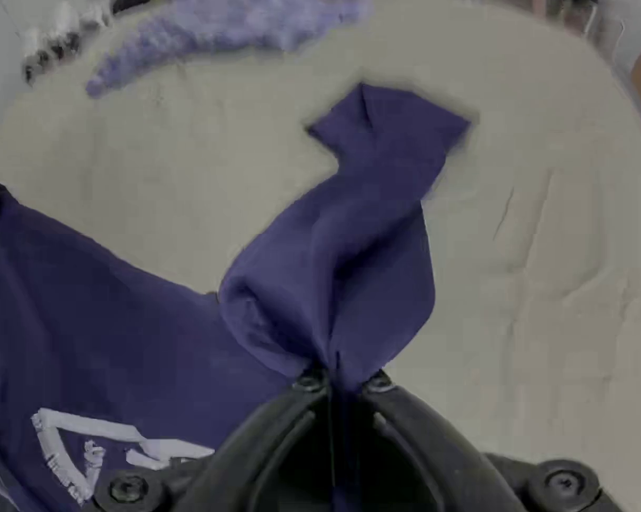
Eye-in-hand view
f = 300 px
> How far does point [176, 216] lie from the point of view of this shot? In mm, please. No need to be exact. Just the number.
283
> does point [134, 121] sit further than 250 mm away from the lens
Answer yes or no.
Yes
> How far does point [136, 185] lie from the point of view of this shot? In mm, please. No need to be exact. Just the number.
310
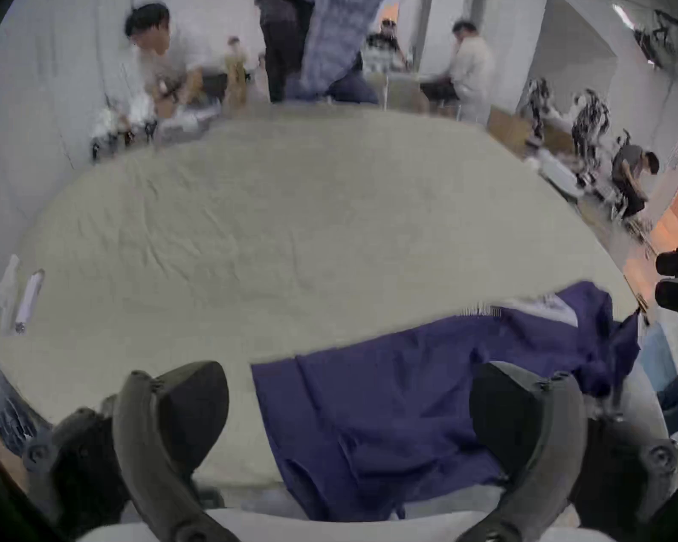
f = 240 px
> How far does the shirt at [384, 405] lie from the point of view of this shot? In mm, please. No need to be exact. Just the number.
230
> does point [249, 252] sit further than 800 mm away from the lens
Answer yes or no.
No
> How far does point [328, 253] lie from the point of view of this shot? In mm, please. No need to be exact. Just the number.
365
